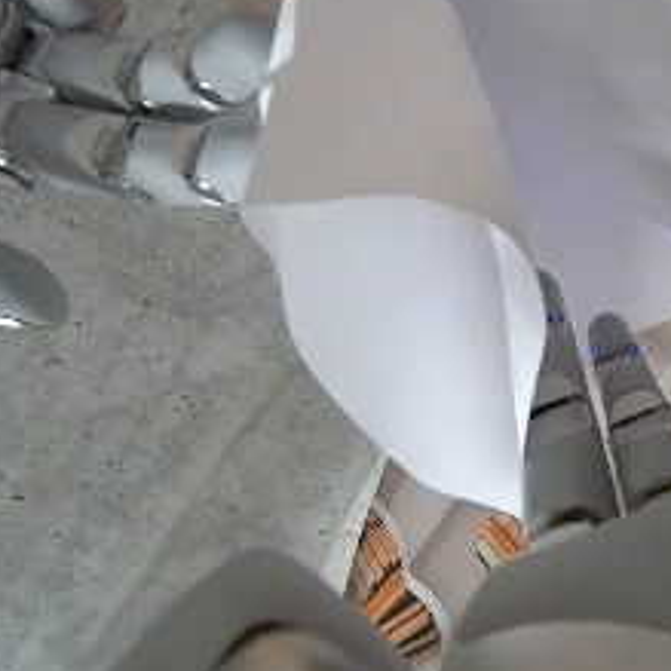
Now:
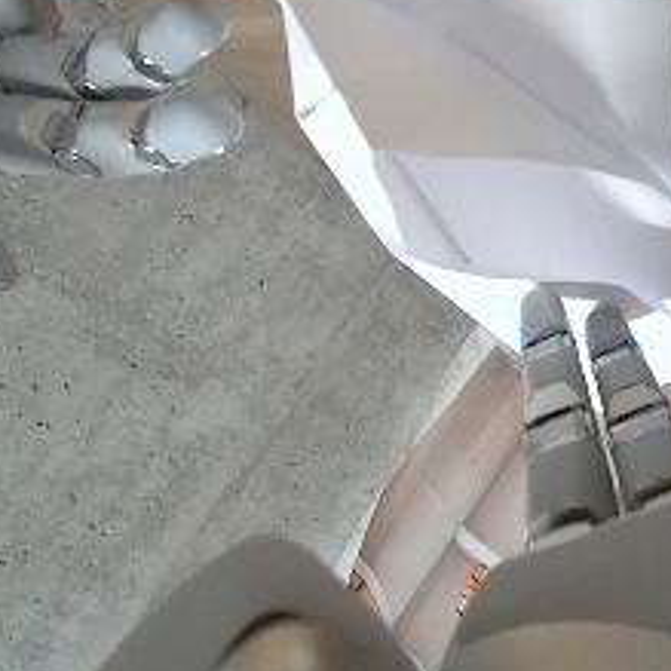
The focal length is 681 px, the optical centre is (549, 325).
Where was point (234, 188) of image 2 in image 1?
hidden
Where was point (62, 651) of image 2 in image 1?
[84, 582]
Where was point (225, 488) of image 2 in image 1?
[242, 426]
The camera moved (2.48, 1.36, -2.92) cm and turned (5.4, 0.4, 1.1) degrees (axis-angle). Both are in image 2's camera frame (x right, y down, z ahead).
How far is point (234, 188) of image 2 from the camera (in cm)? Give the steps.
Same point in image 1: hidden, so can't triangulate
Depth by eye ~ 81.0 cm
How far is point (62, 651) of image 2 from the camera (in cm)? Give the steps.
Same point in image 1: (84, 582)
Lens distortion: small, but non-square pixels can throw off triangulation
Depth by eye ~ 84.6 cm
